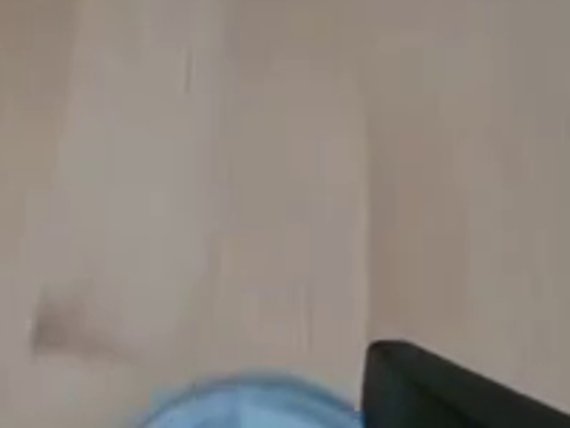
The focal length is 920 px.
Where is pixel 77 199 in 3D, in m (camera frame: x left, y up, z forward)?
(0.056, 0.004, 0.249)

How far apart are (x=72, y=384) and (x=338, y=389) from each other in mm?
73

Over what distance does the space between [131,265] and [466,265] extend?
0.338ft

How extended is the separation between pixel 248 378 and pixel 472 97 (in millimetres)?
145

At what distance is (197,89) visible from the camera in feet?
0.915

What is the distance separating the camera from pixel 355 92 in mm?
302

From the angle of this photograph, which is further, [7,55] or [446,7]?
[446,7]

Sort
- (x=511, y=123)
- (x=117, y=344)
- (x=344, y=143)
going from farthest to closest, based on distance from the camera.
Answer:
(x=511, y=123), (x=344, y=143), (x=117, y=344)

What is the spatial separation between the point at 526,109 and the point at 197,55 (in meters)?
0.112

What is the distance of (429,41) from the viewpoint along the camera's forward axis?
0.324 metres

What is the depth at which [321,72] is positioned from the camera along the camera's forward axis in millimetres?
300

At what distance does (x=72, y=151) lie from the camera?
0.832 ft

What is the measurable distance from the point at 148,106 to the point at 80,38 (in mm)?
29

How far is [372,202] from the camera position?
0.945ft

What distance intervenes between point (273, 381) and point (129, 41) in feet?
0.382

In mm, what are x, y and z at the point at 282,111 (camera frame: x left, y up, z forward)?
(2, 31, 288)

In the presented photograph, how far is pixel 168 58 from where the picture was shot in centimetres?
28.0

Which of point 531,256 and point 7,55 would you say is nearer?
point 7,55

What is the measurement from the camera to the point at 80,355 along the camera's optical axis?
0.232 m

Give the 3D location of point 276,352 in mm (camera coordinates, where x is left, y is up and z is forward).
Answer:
(3, -37, 255)

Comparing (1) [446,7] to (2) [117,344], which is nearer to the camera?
(2) [117,344]

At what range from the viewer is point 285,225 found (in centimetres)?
27.2

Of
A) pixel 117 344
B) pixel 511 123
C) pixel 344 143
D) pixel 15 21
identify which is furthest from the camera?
pixel 511 123
